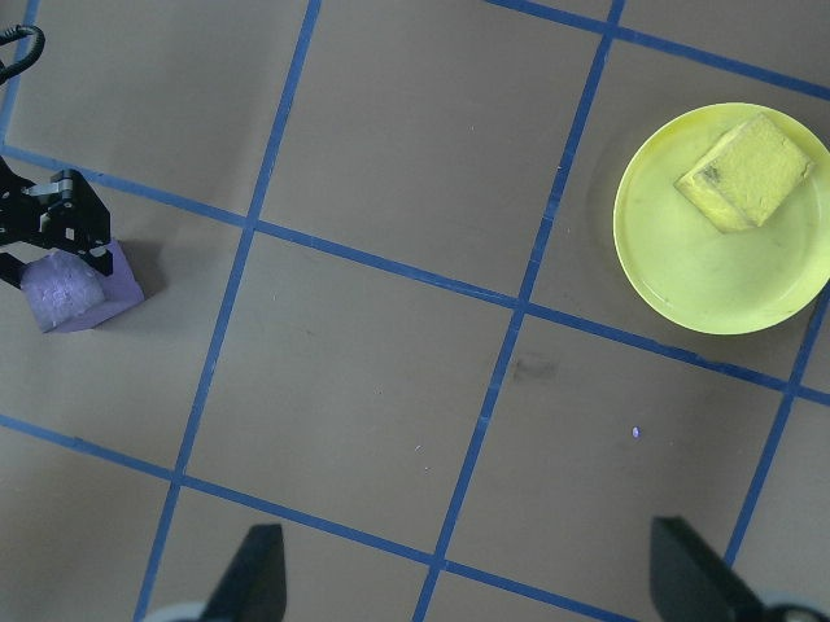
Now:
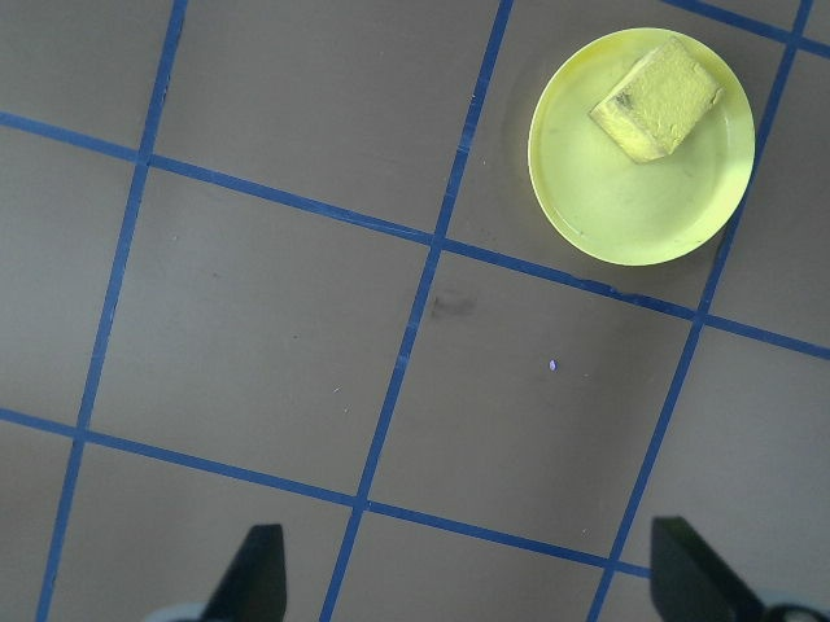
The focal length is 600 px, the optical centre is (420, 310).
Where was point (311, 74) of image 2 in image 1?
[406, 148]
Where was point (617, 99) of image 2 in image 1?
[705, 172]
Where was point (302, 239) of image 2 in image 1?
[391, 300]
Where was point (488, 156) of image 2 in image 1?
[572, 224]
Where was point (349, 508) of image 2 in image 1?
[426, 566]
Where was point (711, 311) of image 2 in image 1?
[803, 383]
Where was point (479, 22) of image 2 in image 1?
[566, 99]
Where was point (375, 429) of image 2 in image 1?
[454, 488]
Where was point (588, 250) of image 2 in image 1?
[672, 318]
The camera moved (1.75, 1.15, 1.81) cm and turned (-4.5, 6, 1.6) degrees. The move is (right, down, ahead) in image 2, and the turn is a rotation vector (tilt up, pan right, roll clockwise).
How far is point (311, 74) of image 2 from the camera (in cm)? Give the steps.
Match in image 1: (406, 148)
Lens distortion: small
With the camera's turn undone = (406, 148) rotated by (4.5, -6, -1.6) degrees = (336, 96)
Shift in x = 336 - 311 = 25 px
Pixels from centre = 336 - 420 = -84 px
Depth = (focal length * move right - pixels from centre * move ahead) / shift = (600 * 1.75 - (-84) * 1.81) / 25 = (1050 - (-152.04)) / 25 = 1202.04 / 25 = 48.1 cm
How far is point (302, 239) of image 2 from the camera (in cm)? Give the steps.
Match in image 1: (391, 300)
Lens distortion: small
With the camera's turn undone = (391, 300) rotated by (4.5, -6, -1.6) degrees = (326, 254)
Shift in x = 326 - 302 = 24 px
Pixels from centre = 326 - 420 = -94 px
Depth = (focal length * move right - pixels from centre * move ahead) / shift = (600 * 1.75 - (-94) * 1.81) / 24 = (1050 - (-170.14)) / 24 = 1220.14 / 24 = 50.8 cm
